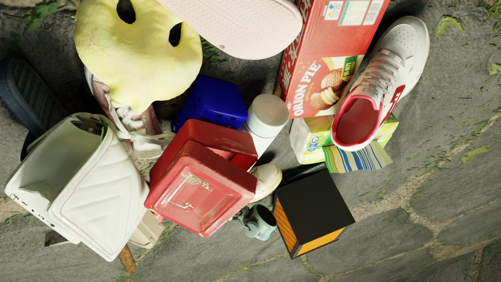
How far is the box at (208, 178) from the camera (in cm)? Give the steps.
Edges: (230, 128), (181, 226)
True size across the view ≈ 17.4 cm
Size in the image = √((230 - 181)² + (226 - 128)²) = 110 px
Focal length ≈ 360 px
Depth = focal length × true size / size in the image = 360 × 17.4 / 110 = 56.9 cm
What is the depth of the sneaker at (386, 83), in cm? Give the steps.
Edges: (420, 19), (345, 150)
True size across the view ≈ 24.1 cm
Size in the image = √((420 - 345)² + (150 - 19)²) = 151 px
Depth = focal length × true size / size in the image = 360 × 24.1 / 151 = 57.5 cm
